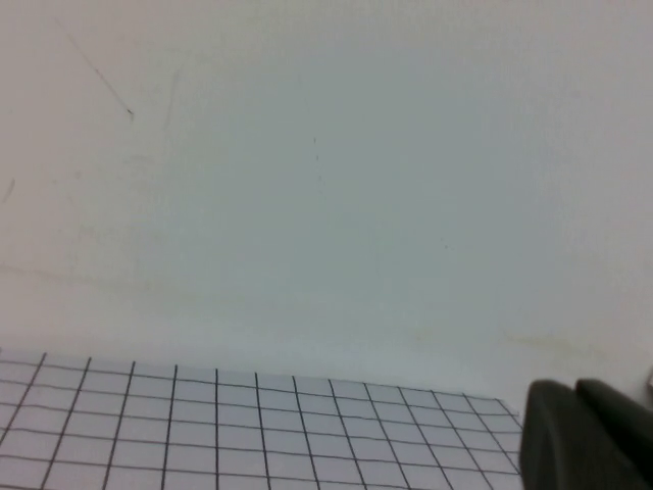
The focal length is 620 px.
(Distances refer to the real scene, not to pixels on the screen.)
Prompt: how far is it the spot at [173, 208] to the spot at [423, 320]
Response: 33.9 centimeters

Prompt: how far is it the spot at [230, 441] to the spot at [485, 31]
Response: 50.8 centimeters

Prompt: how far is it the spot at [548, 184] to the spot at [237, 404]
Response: 45.1 centimeters

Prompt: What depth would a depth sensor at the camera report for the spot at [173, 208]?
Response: 67.9 centimeters

